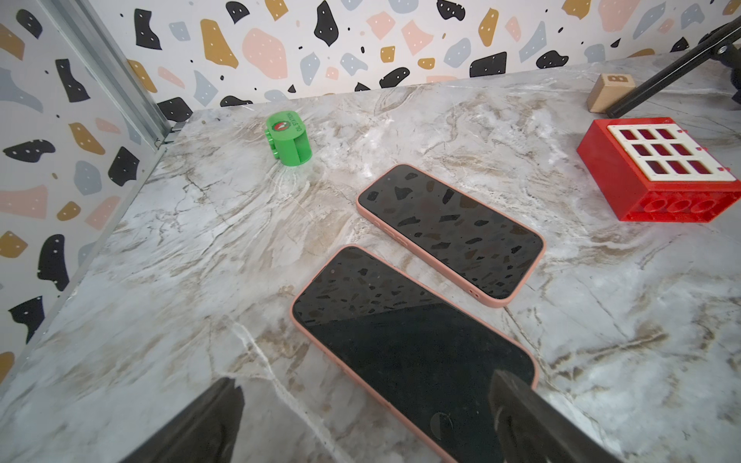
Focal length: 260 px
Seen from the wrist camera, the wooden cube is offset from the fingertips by 11.0 inches to the right.
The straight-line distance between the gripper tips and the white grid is 10.9 inches.
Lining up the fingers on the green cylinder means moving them 3.2 inches to the left and 2.1 inches up.
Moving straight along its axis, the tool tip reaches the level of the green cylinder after 9.0 inches.
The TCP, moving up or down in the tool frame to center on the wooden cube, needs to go 3.8 inches up.
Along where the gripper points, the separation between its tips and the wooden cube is 10.7 inches.
